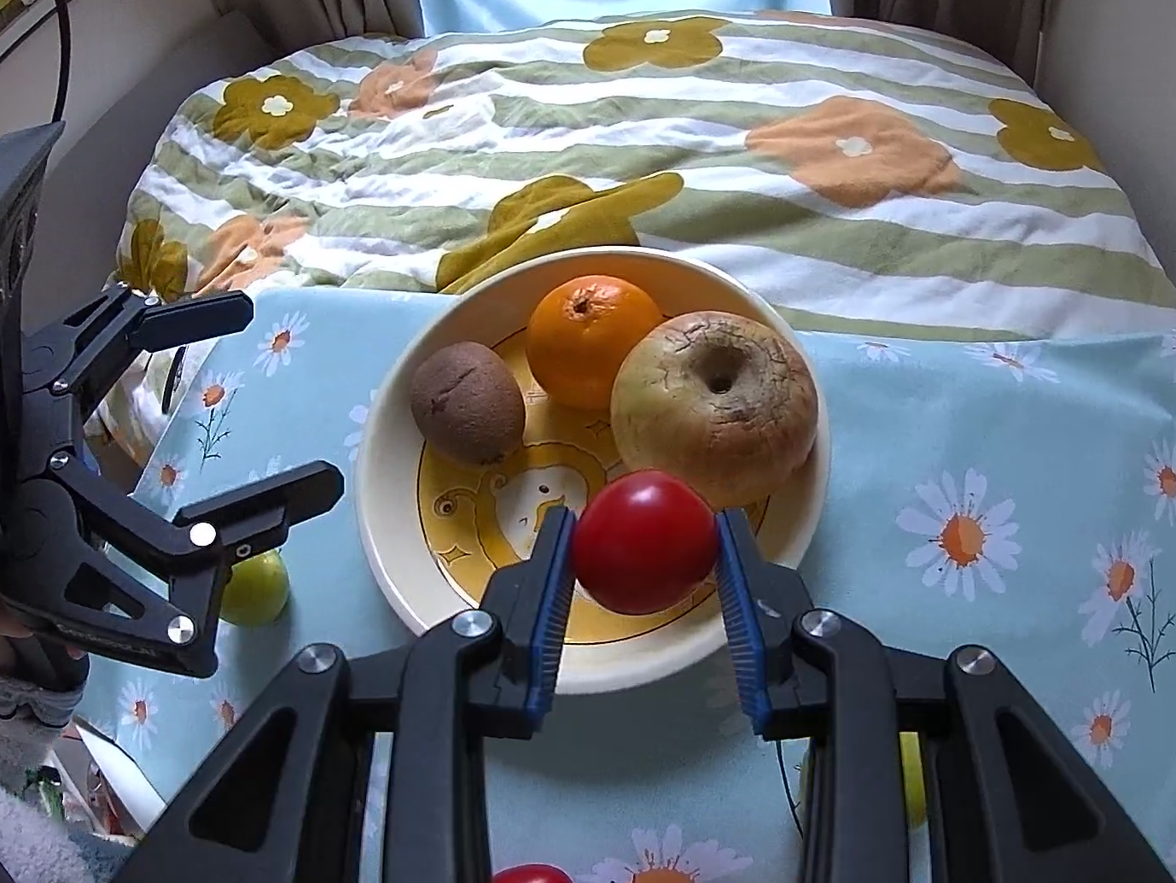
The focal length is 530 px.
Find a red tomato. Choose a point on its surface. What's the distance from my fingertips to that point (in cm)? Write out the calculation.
Where the fingertips would meet: pixel (645, 537), depth ≈ 12.9 cm
Red tomato: pixel (646, 540), depth ≈ 9.9 cm
Forward = object depth − fingertip depth = 9.9 − 12.9 = -3.0 cm
Right of the fingertips ≈ 0.0 cm
Down from the fingertips ≈ -0.8 cm
Distance = √(forward² + right² + down²) = √((-3.0)² + 0.0² + (-0.8)²) = 3.1 cm
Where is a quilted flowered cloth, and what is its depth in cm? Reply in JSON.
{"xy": [1030, 501], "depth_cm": 18.8}
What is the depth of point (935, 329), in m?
0.447
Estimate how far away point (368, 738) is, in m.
0.059
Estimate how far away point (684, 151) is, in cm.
63.5
